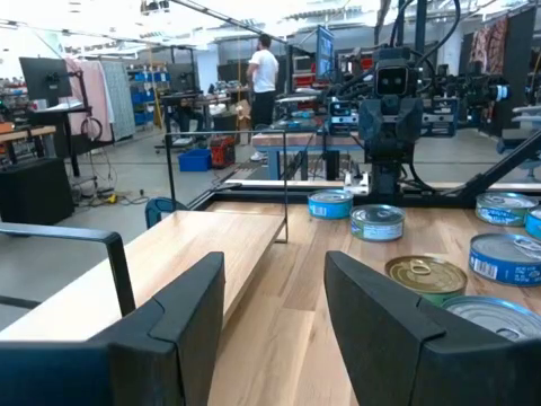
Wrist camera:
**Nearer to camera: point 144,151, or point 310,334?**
point 310,334

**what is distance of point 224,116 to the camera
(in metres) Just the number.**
4.55

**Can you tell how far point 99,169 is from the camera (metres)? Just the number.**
4.80

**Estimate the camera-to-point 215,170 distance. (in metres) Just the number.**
4.84

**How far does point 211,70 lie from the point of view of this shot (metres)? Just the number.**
4.73

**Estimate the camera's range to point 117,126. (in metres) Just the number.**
4.77

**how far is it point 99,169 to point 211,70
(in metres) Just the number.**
2.00

